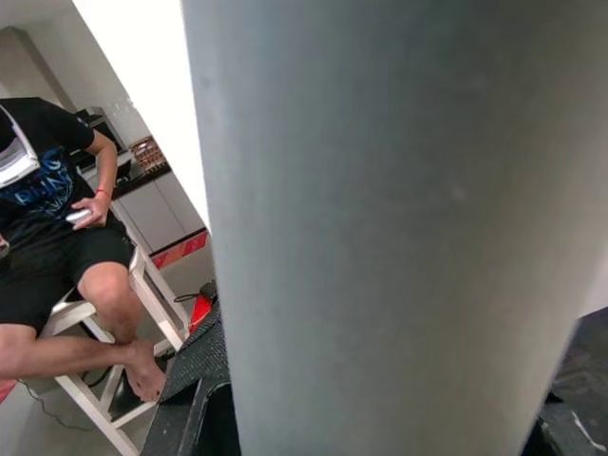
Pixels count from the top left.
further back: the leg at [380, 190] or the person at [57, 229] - The person.
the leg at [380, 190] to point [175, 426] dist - 5 cm.
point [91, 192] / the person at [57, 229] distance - 15 cm.
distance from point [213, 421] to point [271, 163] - 4 cm.
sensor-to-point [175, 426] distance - 6 cm.
